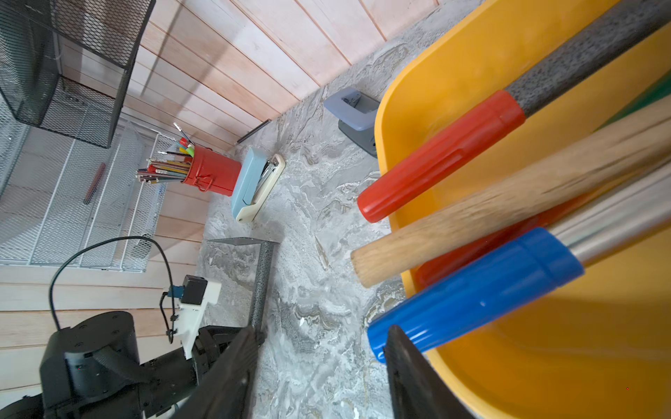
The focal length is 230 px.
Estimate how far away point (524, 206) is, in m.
0.12
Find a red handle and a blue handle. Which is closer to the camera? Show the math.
Red handle: pixel (439, 155), depth ≈ 15.0 cm
Blue handle: pixel (471, 301), depth ≈ 11.8 cm
Depths: 11.8 < 15.0
Answer: blue handle
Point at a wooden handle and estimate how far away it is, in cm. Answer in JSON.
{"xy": [508, 203], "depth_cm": 12.2}
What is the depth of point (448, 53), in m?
0.20
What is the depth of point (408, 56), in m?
0.31
